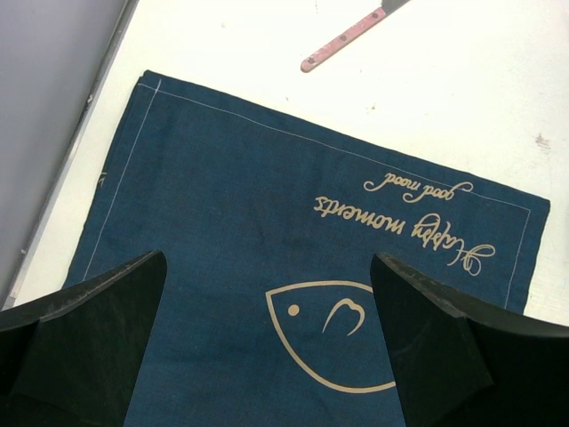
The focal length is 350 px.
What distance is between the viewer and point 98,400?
0.095 meters

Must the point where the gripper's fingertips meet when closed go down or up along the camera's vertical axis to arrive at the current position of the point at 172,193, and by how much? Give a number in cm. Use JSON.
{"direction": "up", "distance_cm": 4.4}

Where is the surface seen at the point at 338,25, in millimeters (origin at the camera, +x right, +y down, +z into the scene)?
(65, -219, 389)

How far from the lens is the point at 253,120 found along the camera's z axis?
1.216 feet

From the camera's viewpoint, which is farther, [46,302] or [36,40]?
[36,40]

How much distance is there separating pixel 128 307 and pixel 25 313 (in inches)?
1.37

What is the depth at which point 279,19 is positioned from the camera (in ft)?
1.272

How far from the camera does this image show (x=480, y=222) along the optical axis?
364 mm

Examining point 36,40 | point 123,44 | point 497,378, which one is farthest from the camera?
point 123,44

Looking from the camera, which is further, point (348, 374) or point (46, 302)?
point (348, 374)

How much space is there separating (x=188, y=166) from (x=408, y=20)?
0.299m

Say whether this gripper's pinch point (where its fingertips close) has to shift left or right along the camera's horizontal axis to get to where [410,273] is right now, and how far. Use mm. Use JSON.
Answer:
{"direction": "right", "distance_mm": 48}

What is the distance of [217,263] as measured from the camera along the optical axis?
1.153ft

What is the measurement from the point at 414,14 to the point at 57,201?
0.444 metres

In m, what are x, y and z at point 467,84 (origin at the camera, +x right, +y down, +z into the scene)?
(0.209, -0.151, 0.386)

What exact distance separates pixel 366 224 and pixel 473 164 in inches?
5.43

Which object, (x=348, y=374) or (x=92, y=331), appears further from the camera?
(x=348, y=374)

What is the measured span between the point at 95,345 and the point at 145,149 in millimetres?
304

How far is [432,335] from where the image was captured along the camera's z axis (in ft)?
0.295

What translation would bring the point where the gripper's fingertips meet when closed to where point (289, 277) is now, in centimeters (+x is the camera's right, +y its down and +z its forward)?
(1.4, 4.2, 20.2)

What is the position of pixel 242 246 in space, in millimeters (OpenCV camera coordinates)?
(-39, 28, 354)

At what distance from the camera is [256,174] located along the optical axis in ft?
1.193

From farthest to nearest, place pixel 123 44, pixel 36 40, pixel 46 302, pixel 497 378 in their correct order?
pixel 123 44 → pixel 36 40 → pixel 46 302 → pixel 497 378

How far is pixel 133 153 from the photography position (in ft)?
1.190

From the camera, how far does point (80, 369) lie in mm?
87

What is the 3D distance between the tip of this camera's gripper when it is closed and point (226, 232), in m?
0.212

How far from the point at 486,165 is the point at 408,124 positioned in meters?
0.096
